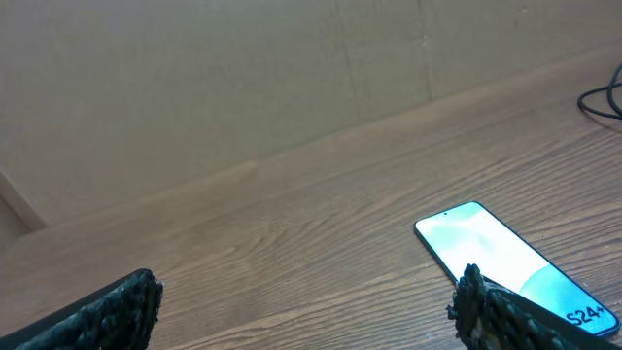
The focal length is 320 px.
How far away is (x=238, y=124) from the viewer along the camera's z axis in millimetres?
604

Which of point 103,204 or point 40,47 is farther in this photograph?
point 103,204

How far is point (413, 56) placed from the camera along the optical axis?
59.4 centimetres

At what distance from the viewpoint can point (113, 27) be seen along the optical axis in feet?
1.661

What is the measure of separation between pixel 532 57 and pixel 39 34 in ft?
2.906

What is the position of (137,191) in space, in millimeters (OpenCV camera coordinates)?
(-351, 30, 633)

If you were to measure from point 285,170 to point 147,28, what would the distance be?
1.068 ft

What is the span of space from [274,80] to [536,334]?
56.6cm

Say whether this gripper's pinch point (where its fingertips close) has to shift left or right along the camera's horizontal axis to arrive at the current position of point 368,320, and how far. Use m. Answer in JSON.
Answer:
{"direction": "right", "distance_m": 0.050}

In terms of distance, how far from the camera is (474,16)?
22.72 inches

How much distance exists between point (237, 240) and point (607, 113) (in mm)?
534

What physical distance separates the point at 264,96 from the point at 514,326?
563mm

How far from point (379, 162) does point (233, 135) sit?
0.290 metres

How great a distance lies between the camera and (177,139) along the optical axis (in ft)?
1.967

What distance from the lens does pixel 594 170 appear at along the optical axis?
0.344 metres

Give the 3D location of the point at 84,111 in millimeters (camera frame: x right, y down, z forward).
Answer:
(-404, -115, 555)

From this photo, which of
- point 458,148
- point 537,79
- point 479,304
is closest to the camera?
point 479,304

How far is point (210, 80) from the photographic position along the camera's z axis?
22.12 inches

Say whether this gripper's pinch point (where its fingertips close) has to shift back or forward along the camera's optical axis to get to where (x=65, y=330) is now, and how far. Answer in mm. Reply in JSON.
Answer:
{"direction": "back", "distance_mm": 33}

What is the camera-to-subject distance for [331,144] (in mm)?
592

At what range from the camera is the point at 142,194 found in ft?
2.093

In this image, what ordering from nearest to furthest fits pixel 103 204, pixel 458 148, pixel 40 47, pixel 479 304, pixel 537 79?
pixel 479 304, pixel 458 148, pixel 40 47, pixel 537 79, pixel 103 204

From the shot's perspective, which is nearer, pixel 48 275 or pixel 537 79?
pixel 48 275

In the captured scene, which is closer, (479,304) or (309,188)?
(479,304)

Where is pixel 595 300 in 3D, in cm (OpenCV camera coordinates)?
(20.2, 8.9, 22.3)

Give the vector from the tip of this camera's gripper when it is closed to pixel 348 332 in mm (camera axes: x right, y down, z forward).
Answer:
(32, 99, 171)

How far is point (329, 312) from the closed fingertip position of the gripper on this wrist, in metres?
0.214
